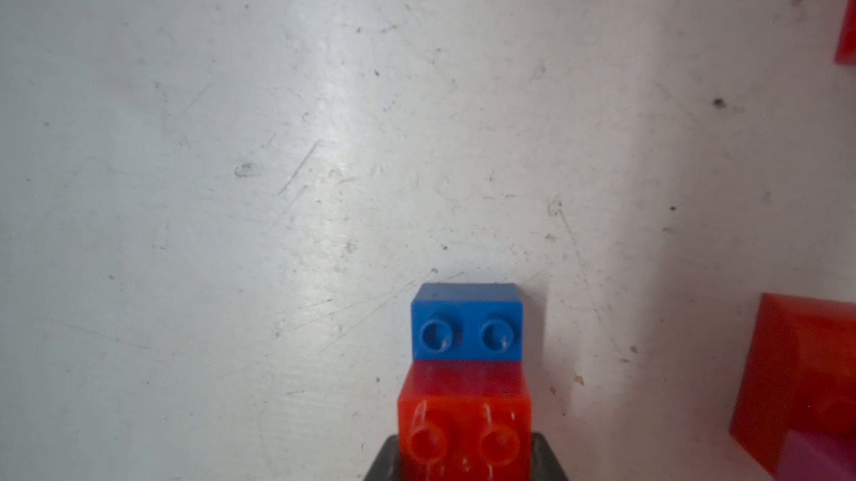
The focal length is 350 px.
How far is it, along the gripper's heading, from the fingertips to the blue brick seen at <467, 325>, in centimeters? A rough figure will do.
2
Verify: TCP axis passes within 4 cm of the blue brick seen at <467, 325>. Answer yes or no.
Yes.
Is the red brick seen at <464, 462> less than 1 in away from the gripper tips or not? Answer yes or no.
Yes.
